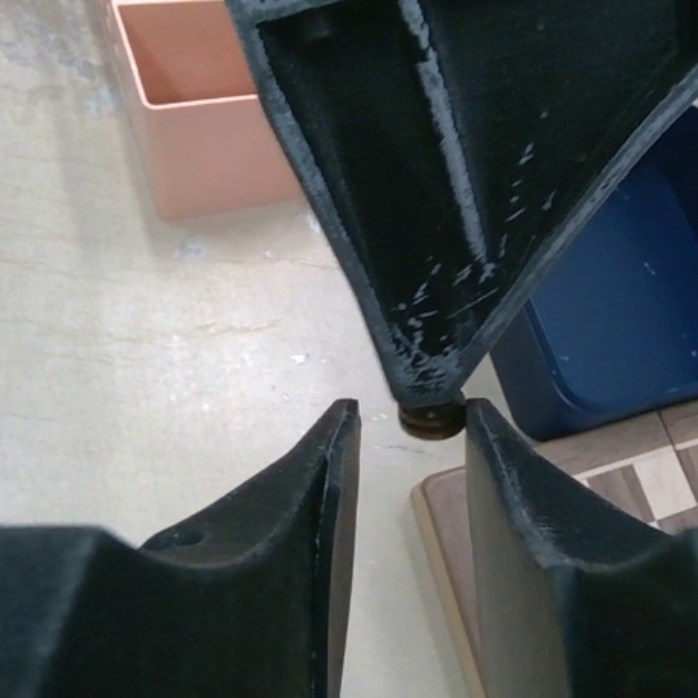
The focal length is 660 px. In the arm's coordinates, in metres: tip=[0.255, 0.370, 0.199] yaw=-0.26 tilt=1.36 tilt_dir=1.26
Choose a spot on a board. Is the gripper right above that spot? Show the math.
Board: pixel (681, 465)
Going straight down, the gripper lands at: (410, 410)
Error right in the picture ≈ 0.193 m
Error up in the picture ≈ 0.046 m, ignoring height (the point only appears below the landing spot because of the viewpoint)
Picture right, in the arm's axes = (cos(yaw), sin(yaw)) = (cos(-0.26), sin(-0.26)) = (0.966, -0.257)
Picture up, in the arm's axes = (-sin(yaw), cos(yaw)) = (0.257, 0.966)
Move = error right · picture right + error up · picture up = 0.193 · (0.966, -0.257) + 0.046 · (0.257, 0.966) = (0.198, -0.005) m
New position = tip + move = (0.255, 0.370) + (0.198, -0.005) = (0.453, 0.365) m
Distance to move = √(0.198² + (-0.005)²) = 0.198 m
Lined up (within 0.02 m)? 0.198 ≥ 0.02, so no
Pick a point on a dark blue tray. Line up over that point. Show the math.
Dark blue tray: pixel (668, 316)
Going straight down, the gripper lands at: (410, 410)
Error right in the picture ≈ 0.217 m
Error up in the picture ≈ 0.153 m
Picture right, in the arm's axes = (cos(yaw), sin(yaw)) = (cos(-0.26), sin(-0.26)) = (0.966, -0.257)
Picture up, in the arm's axes = (-sin(yaw), cos(yaw)) = (0.257, 0.966)
Move = error right · picture right + error up · picture up = 0.217 · (0.966, -0.257) + 0.153 · (0.257, 0.966) = (0.249, 0.092) m
New position = tip + move = (0.255, 0.370) + (0.249, 0.092) = (0.504, 0.462) m
Distance to move = √(0.249² + 0.092²) = 0.265 m
Already lined up (within 0.02 m)? 0.265 ≥ 0.02, so no
